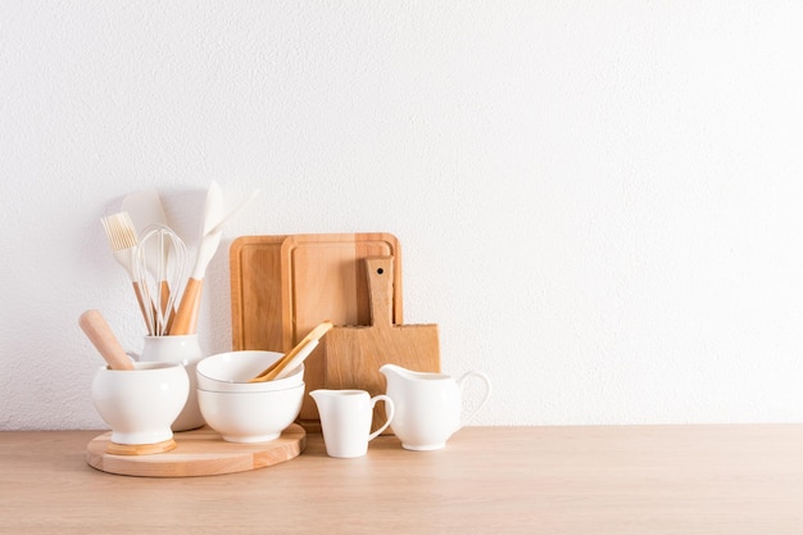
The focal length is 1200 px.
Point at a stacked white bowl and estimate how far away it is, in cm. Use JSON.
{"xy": [246, 397], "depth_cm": 152.9}
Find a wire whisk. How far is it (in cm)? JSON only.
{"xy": [159, 275], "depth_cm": 168.4}
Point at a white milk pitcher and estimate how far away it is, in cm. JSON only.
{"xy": [429, 406], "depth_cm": 156.4}
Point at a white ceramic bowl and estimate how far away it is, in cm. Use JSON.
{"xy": [250, 412], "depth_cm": 153.1}
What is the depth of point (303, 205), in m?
1.720
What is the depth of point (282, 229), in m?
1.720
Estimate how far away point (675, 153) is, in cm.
171.9
